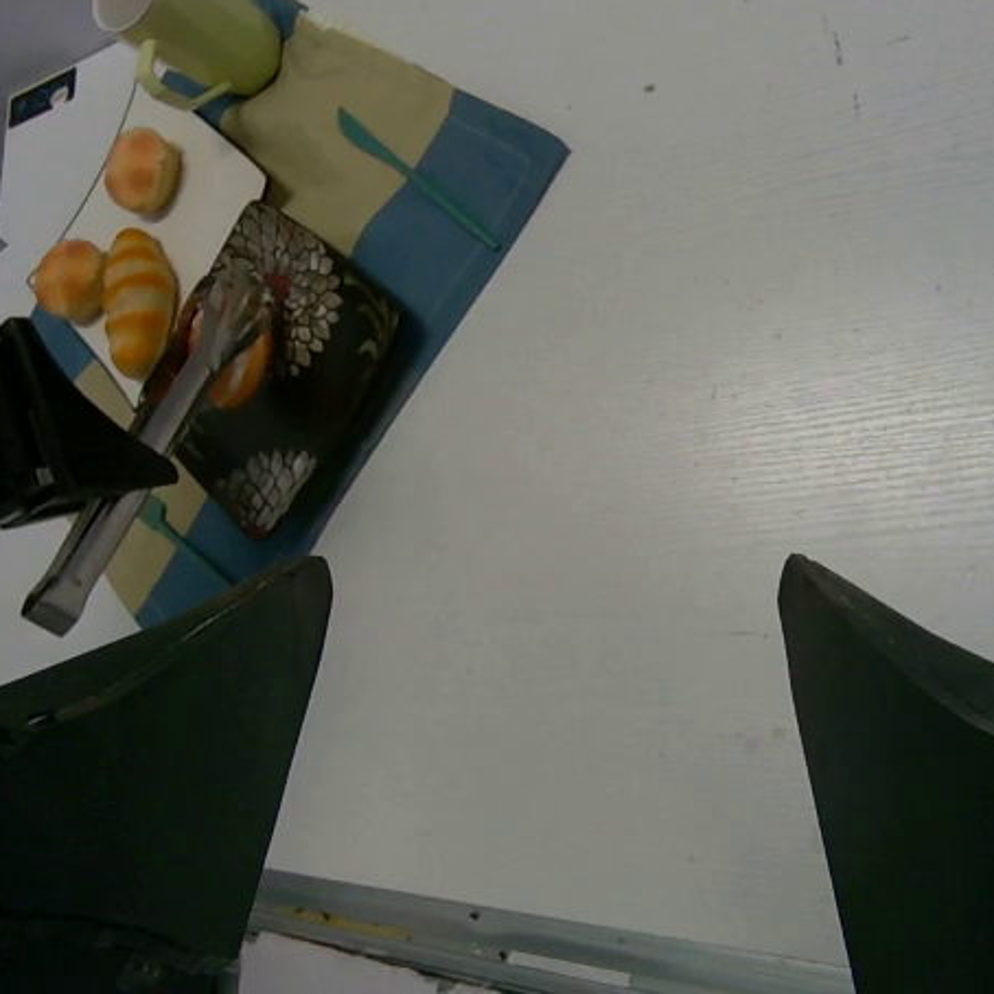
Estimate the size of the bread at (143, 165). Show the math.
True span: about 6.6 cm
Edges: (129, 210), (155, 132)
Span in pixels = sqrt((155 - 129)^2 + (210 - 132)^2) = 82 px
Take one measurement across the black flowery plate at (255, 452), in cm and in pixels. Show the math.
True span: about 19.3 cm
Edges: (197, 481), (338, 256)
Span in pixels = sqrt((338 - 197)^2 + (481 - 256)^2) = 266 px
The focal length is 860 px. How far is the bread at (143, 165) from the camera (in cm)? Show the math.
Depth = focal length * true span / span in pixels = 860 * 6.6 / 82 = 69.2 cm
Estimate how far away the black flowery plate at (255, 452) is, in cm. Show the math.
Depth = focal length * true span / span in pixels = 860 * 19.3 / 266 = 62.4 cm
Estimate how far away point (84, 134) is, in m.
0.793
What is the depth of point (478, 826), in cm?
50.2
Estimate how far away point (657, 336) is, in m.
0.491
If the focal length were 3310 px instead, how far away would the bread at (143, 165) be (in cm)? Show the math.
Depth = focal length * true span / span in pixels = 3310 * 6.6 / 82 = 266.4 cm
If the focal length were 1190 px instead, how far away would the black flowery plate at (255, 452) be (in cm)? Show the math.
Depth = focal length * true span / span in pixels = 1190 * 19.3 / 266 = 86.3 cm
